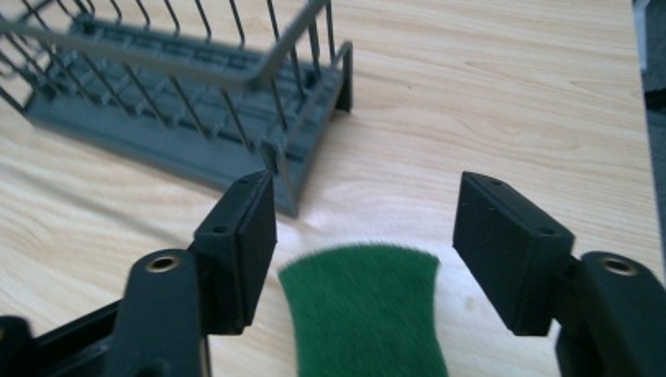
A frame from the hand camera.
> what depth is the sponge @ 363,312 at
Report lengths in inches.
The camera is 6.0 in from the sponge @ 363,312.
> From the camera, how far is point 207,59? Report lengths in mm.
Maybe 254 mm.
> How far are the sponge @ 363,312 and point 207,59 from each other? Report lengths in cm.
Looks like 20.5 cm.
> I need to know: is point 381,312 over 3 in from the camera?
Yes
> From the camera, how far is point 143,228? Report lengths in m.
0.217 m.
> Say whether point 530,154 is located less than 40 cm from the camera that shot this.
Yes
